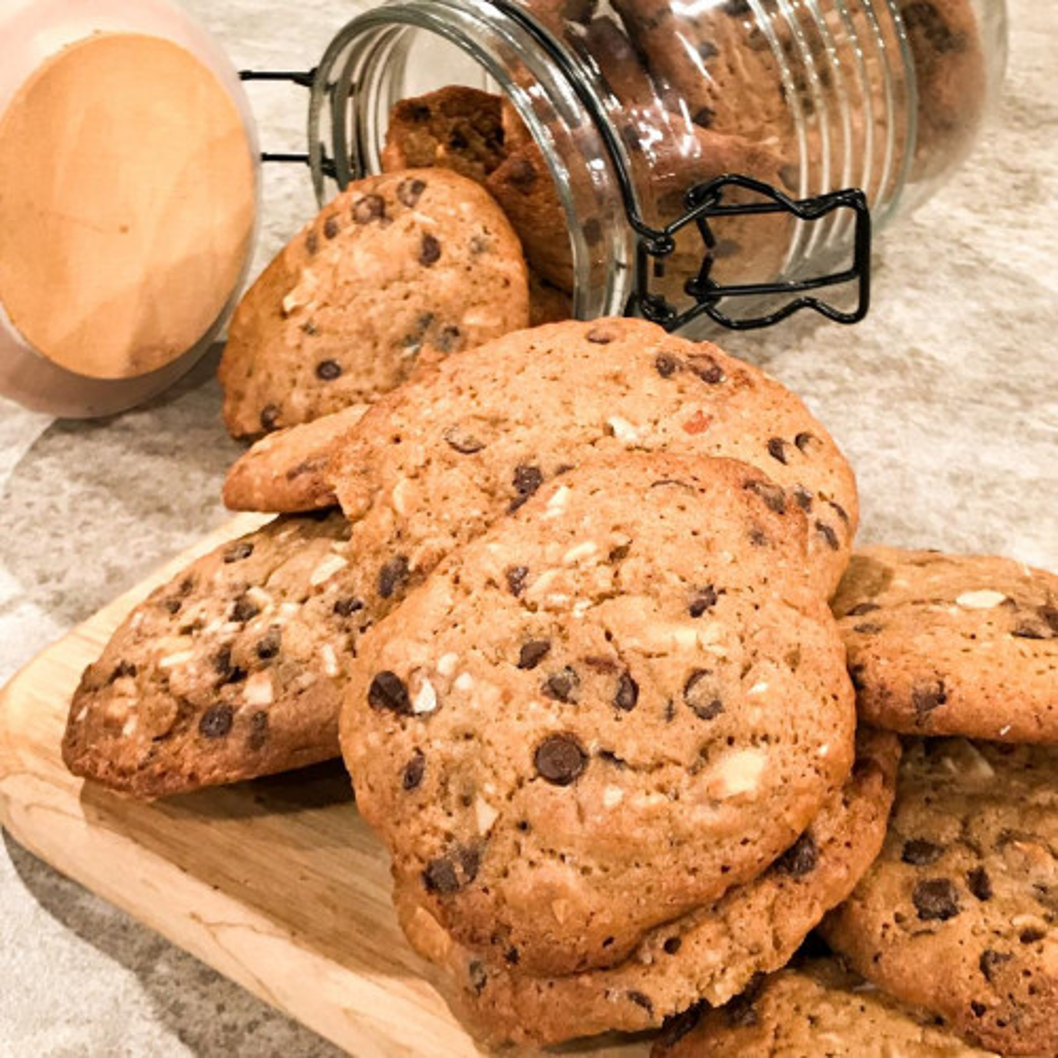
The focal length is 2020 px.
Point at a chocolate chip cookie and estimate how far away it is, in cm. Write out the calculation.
Position in the image: (570, 422)
Endpoints: (333, 460), (819, 426)
Size in pixels = sqrt((819 - 333)**2 + (460 - 426)**2) = 487 px
True size ~ 7.9 cm
Distance from the camera = focal length * true size / size in pixels = 2020 * 7.9 / 487 = 32.8 cm
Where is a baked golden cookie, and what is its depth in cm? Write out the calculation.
Position in the image: (602, 712)
Endpoints: (420, 898), (796, 508)
Size in pixels = sqrt((796 - 420)**2 + (898 - 508)**2) = 542 px
True size ~ 7.8 cm
Distance from the camera = focal length * true size / size in pixels = 2020 * 7.8 / 542 = 29.1 cm
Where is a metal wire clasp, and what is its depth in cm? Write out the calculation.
Position in the image: (714, 290)
Endpoints: (635, 269), (868, 246)
Size in pixels = sqrt((868 - 635)**2 + (269 - 246)**2) = 234 px
True size ~ 4.4 cm
Distance from the camera = focal length * true size / size in pixels = 2020 * 4.4 / 234 = 38.0 cm
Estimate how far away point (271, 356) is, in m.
0.404
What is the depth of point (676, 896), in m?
0.283
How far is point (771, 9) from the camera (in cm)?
40.4
